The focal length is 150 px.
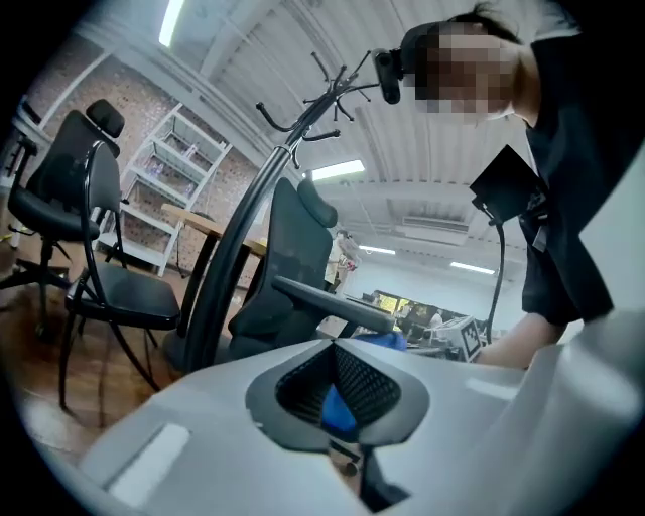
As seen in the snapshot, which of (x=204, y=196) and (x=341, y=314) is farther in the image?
(x=204, y=196)

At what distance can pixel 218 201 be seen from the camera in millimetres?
2131

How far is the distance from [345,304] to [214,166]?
8.117 feet

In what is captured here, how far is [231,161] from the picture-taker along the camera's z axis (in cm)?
210.0

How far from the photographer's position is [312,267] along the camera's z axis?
742 mm

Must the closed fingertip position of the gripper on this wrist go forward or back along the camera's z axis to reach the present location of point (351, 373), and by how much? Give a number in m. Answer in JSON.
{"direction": "back", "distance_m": 0.029}

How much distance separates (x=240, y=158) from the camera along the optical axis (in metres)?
2.20

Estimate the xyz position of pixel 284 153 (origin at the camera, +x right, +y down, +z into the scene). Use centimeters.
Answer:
(-11.1, -28.2, 34.2)

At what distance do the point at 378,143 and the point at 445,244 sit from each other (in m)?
2.96

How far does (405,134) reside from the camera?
5.161 ft

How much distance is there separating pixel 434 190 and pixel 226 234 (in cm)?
291.5

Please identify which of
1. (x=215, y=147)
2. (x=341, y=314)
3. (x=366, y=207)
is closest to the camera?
(x=341, y=314)

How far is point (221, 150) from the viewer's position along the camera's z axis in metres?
1.53

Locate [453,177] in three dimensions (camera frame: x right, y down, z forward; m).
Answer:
(1.968, -1.318, 1.818)

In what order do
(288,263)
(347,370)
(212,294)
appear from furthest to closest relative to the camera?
(288,263)
(212,294)
(347,370)

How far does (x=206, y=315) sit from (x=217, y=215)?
261.6 cm

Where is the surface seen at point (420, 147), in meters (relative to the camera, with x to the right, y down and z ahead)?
(1.307, -1.604, 1.651)

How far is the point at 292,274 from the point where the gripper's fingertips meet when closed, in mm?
506

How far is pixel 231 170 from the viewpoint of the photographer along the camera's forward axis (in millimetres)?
2150

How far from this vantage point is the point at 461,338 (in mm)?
179

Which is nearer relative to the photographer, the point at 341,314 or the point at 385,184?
the point at 341,314

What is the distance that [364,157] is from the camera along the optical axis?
2235 mm

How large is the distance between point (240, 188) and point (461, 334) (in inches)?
124.59

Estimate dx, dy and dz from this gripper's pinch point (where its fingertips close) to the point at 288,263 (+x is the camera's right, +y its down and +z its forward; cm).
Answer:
(-15.6, -4.6, 46.4)

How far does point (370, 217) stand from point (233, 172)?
10.539ft

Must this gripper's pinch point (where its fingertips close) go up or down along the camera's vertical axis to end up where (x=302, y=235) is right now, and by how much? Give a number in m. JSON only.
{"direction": "up", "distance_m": 0.170}

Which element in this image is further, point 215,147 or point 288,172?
point 288,172
